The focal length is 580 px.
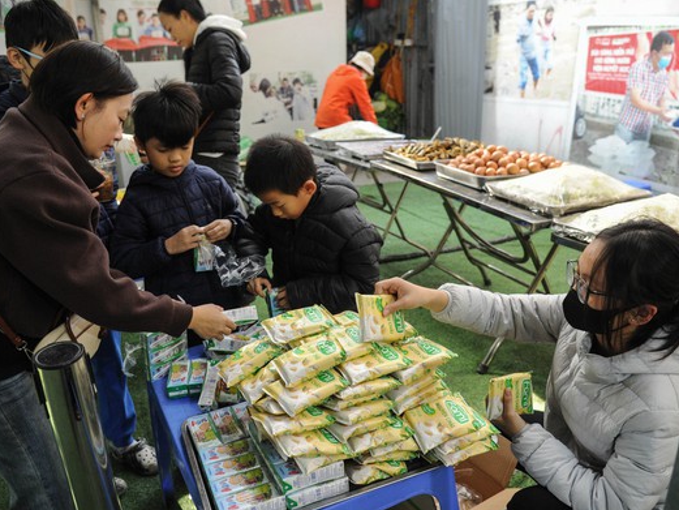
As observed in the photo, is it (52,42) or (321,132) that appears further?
(321,132)

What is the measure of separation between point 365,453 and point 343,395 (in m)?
0.15

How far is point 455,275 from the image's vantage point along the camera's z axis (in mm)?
4210

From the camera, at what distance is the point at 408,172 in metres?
3.98

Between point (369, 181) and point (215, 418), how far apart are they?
679cm

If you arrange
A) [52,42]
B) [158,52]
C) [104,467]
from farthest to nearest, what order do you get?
[158,52]
[52,42]
[104,467]

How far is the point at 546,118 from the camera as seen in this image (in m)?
7.06

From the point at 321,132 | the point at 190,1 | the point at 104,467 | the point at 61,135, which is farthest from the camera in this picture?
the point at 321,132

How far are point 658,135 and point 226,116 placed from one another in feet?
14.3

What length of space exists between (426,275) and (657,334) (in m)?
3.37

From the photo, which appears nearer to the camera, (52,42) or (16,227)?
(16,227)

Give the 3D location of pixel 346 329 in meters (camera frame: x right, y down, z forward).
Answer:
(0.02, 0.19, 1.48)

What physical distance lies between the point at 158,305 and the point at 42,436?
20.3 inches

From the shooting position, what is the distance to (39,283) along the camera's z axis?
4.24 feet

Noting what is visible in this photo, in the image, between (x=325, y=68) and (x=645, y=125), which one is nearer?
(x=645, y=125)

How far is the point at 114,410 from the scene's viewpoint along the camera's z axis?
2.37 metres

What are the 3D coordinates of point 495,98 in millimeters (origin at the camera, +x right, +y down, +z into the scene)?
(2106, -2108, 7911)

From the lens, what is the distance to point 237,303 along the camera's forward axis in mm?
2367

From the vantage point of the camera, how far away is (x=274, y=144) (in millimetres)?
2031

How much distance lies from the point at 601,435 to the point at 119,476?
193 centimetres

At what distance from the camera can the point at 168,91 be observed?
80.7 inches

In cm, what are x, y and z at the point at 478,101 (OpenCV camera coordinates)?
(194, -214, 815)

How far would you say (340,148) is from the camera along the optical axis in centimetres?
483
